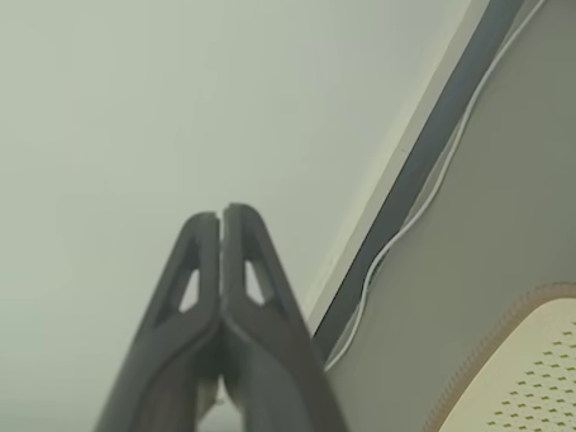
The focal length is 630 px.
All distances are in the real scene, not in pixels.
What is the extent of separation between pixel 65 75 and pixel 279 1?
0.261 metres

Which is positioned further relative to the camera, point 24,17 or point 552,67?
point 552,67

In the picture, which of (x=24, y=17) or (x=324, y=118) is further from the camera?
(x=324, y=118)

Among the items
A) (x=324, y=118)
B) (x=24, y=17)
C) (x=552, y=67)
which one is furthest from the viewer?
(x=324, y=118)

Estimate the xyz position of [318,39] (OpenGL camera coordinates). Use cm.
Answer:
(3.5, 21.3, -74.9)

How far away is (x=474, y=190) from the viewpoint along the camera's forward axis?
0.817 m

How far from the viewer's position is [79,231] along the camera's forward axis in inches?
32.17

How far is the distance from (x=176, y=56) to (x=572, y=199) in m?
0.454

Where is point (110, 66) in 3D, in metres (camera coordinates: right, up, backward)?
(-0.206, 0.174, -0.697)

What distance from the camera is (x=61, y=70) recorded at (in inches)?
26.87

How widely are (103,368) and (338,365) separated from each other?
0.373m

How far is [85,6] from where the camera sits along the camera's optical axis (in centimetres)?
64.8

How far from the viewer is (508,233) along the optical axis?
0.753 metres

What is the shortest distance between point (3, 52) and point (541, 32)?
0.619m

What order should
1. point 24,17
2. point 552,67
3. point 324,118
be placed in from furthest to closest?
point 324,118
point 552,67
point 24,17

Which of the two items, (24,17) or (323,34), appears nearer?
(24,17)

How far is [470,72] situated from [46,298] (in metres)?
0.654

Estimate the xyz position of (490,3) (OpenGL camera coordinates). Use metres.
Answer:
(0.244, 0.261, -0.775)

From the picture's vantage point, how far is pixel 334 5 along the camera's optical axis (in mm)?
731

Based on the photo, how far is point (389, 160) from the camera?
87.8cm

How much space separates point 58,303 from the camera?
2.883ft

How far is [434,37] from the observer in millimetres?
792

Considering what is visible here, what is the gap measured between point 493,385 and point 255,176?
1.346 feet
